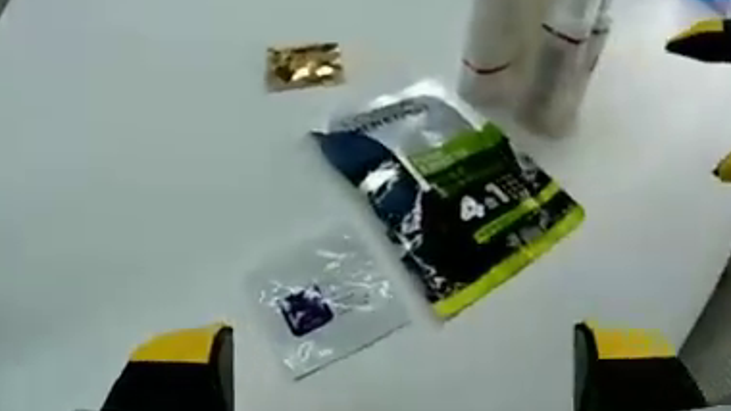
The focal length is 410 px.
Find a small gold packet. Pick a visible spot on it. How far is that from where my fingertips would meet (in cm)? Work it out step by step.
Where the fingertips would meet: at (383, 313), depth ≈ 12.4 cm
Small gold packet: at (302, 66), depth ≈ 32.9 cm
Ahead = object depth - fingertip depth = 32.9 - 12.4 = 20.5 cm
Right of the fingertips ≈ -7.1 cm
Down from the fingertips ≈ -12.5 cm
Straight-line distance = √(ahead² + right² + down²) = √(20.5² + (-7.1)² + (-12.5)²) = 25.0 cm
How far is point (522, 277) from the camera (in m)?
0.21
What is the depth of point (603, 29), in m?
0.24
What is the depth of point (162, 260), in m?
0.20
